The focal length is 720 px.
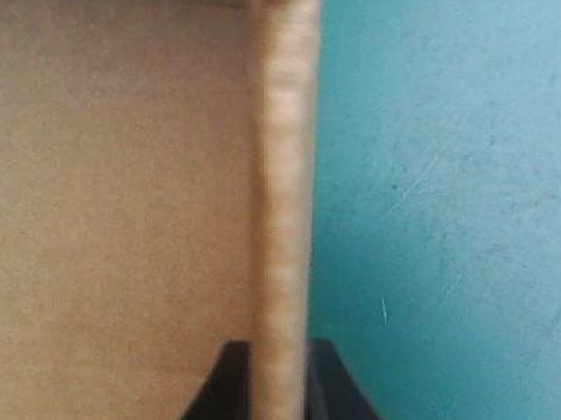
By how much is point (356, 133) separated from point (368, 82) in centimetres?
2.5

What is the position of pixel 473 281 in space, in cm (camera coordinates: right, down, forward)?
(8.4, 3.1, 31.6)

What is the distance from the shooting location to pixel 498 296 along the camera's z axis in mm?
313

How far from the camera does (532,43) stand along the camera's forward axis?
12.89 inches

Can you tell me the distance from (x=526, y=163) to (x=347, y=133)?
8.0cm

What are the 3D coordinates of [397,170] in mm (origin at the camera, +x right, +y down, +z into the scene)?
(54, -18, 332)

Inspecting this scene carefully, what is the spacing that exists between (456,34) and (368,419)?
276mm

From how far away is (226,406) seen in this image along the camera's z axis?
95mm

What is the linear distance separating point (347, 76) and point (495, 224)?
0.098 m

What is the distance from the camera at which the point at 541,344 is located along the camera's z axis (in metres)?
0.305

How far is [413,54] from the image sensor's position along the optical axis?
340mm

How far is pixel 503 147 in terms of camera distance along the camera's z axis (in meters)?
0.323

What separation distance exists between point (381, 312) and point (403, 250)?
2.9 centimetres

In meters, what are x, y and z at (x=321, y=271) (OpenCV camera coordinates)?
(0.019, 0.028, 0.333)

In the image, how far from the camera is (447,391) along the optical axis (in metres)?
0.311

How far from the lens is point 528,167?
31.9 centimetres

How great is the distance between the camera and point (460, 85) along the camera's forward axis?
0.332 meters

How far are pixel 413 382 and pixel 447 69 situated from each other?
142mm
